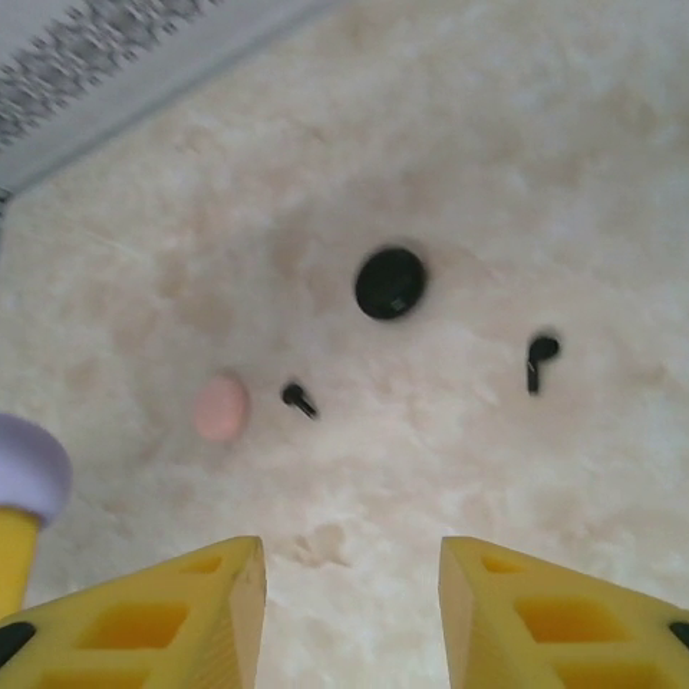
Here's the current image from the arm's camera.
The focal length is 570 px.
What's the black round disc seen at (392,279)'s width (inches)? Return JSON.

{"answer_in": 1.9}

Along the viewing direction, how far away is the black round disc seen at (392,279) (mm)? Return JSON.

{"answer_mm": 353}

